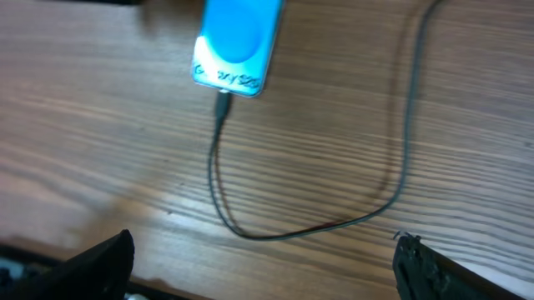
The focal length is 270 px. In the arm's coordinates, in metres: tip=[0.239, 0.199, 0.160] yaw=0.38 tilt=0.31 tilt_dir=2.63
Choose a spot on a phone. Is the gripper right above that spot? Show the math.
Phone: pixel (234, 44)
Going straight down, the gripper lands at: (300, 152)
Gap right in the image ≈ -0.062 m
Gap up in the image ≈ 0.099 m
Image right, in the arm's axes = (cos(yaw), sin(yaw)) = (cos(0.38), sin(0.38)) = (0.929, 0.371)
Image up, in the arm's axes = (-sin(yaw), cos(yaw)) = (-0.371, 0.929)
Move = gap right × image right + gap up × image up = -0.062 × (0.929, 0.371) + 0.099 × (-0.371, 0.929) = (-0.094, 0.069) m
New position = tip + move = (0.239, 0.199) + (-0.094, 0.069) = (0.145, 0.268) m
Distance to move = √((-0.094)² + 0.069²) = 0.117 m
Lined up (within 0.02 m)? 0.117 ≥ 0.02, so no
